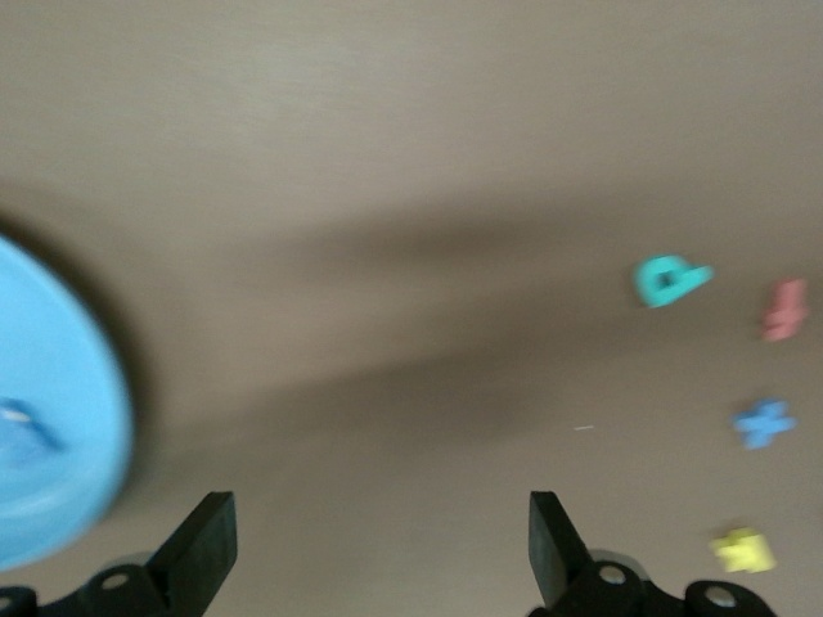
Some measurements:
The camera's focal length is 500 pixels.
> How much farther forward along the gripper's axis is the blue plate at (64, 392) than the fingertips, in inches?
3.6
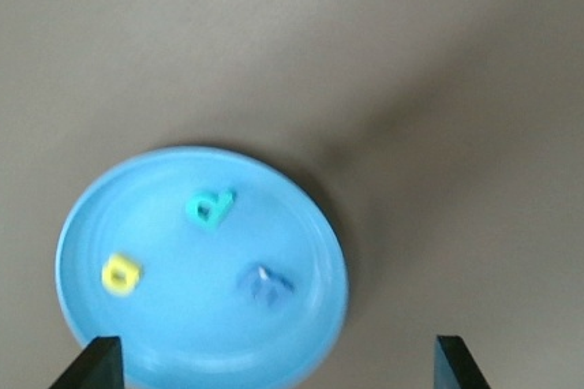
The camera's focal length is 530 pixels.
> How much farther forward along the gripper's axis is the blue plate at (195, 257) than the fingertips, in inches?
8.4
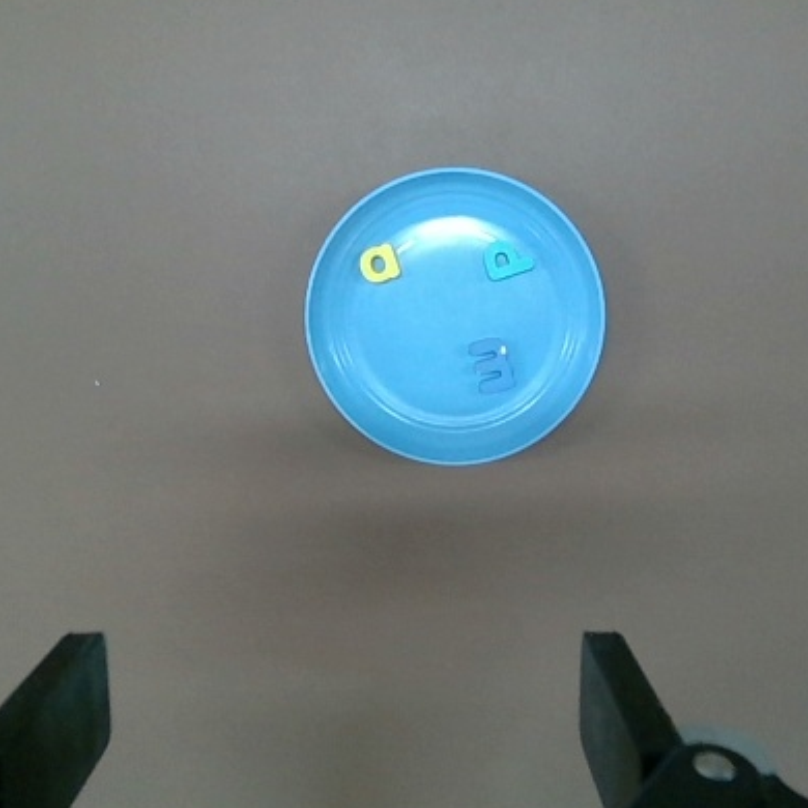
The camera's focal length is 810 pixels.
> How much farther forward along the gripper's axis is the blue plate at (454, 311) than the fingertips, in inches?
15.3
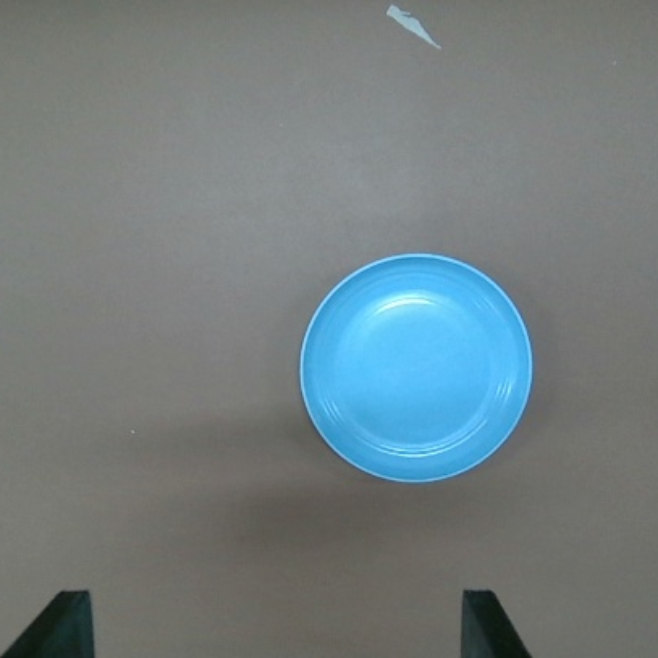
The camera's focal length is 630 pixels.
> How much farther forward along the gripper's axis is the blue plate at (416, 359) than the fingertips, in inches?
15.5
